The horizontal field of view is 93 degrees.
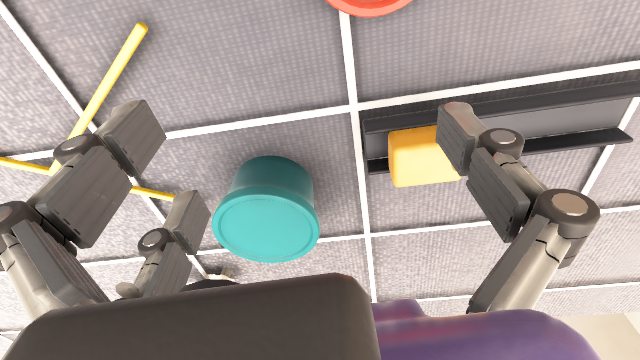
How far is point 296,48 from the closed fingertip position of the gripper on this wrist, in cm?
8.4

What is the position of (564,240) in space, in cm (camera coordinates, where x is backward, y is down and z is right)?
(-8.5, 1.7, 6.8)

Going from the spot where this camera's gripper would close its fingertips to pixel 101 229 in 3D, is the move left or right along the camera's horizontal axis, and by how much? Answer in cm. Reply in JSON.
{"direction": "left", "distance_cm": 6.6}

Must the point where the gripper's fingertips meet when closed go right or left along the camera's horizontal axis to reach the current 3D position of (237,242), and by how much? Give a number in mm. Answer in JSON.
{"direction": "left", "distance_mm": 61}

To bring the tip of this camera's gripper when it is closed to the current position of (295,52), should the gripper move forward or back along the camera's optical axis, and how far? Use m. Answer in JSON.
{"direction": "forward", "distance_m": 0.049}

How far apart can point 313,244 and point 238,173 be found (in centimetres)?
8.6

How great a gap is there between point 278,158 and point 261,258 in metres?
0.088

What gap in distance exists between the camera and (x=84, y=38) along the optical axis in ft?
0.646

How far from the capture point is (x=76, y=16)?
0.188m

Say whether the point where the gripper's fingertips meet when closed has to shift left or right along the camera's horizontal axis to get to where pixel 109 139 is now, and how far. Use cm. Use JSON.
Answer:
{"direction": "left", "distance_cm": 7.1}

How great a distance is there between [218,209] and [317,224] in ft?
0.243

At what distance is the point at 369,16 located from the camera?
0.177m

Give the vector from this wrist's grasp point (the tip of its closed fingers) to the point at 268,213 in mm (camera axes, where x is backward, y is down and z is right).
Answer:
(-75, 43, -32)

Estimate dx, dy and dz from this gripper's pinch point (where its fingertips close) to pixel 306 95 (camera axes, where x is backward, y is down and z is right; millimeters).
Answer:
(-70, -44, -3)

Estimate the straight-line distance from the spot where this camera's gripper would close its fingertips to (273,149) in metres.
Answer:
0.107

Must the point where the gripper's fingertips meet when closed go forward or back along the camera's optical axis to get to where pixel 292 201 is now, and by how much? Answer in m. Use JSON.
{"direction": "forward", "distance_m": 0.064}

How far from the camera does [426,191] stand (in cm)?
28.6

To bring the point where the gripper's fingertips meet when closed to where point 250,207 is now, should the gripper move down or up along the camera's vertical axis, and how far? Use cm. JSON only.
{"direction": "down", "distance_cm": 3.8}

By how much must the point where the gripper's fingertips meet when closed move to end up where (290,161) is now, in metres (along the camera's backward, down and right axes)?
(-0.104, 0.002, -0.018)

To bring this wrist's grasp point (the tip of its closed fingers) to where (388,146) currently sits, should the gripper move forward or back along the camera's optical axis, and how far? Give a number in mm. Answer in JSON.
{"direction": "forward", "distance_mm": 67}
